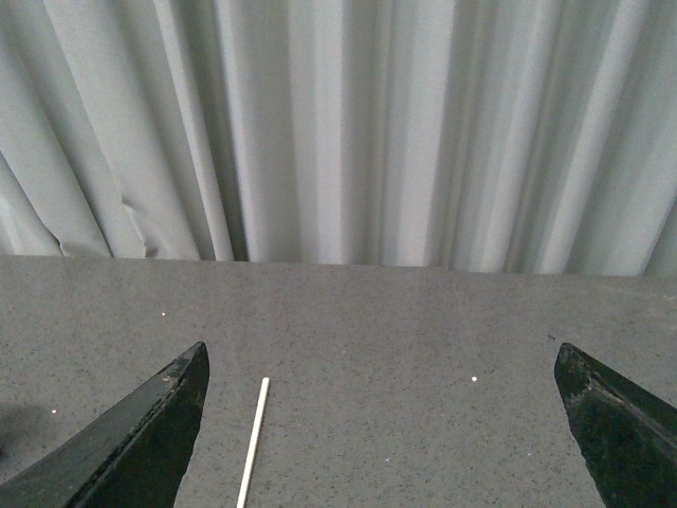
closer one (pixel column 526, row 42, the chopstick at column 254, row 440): the chopstick at column 254, row 440
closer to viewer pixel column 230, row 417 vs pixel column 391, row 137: pixel column 230, row 417
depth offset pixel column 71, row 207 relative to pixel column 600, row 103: 0.12 m
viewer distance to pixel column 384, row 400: 0.45 m
